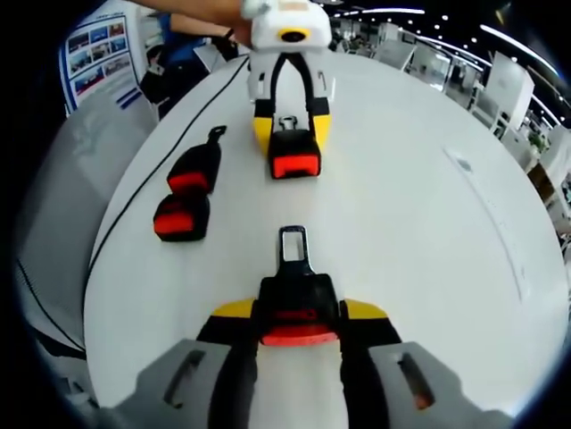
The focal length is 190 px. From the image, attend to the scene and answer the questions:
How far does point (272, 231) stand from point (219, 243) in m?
0.049

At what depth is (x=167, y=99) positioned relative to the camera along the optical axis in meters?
0.928

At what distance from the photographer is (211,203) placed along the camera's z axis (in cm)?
18.4

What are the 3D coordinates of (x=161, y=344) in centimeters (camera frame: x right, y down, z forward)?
(-11.2, 10.7, 10.2)

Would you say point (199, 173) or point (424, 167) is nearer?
point (199, 173)

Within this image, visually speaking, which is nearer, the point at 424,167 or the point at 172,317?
the point at 172,317

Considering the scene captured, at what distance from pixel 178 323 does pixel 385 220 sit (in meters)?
0.208

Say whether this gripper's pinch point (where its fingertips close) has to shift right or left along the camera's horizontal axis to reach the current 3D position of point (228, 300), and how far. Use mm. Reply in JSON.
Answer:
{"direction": "left", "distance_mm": 54}

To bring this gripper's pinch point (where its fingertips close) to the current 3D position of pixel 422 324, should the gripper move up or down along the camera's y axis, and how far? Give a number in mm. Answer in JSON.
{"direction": "down", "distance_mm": 26}

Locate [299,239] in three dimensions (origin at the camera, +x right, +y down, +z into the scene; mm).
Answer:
(5, 17, 158)

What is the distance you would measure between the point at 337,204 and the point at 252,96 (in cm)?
15.1

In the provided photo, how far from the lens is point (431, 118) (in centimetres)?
33.5

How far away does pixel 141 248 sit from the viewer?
15.3 centimetres

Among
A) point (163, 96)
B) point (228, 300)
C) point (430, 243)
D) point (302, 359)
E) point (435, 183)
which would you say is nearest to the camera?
point (302, 359)

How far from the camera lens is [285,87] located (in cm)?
39.6

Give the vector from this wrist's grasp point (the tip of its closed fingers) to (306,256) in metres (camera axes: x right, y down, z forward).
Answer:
(0.006, -0.033, 0.012)

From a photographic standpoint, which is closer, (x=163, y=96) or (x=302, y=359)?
(x=302, y=359)

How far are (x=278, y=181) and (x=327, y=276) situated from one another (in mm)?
116

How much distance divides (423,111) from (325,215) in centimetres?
46.8

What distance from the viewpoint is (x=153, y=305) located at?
0.121 metres

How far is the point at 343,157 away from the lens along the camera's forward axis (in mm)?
219

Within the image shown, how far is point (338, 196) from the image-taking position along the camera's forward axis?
184mm

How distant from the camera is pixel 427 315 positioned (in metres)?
0.113

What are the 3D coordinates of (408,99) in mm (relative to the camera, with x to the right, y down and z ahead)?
(341, -353, 399)

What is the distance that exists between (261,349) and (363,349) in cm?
8.1

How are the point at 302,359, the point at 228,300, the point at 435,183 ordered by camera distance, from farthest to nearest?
the point at 435,183 → the point at 228,300 → the point at 302,359

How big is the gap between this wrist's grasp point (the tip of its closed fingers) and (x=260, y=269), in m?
0.041
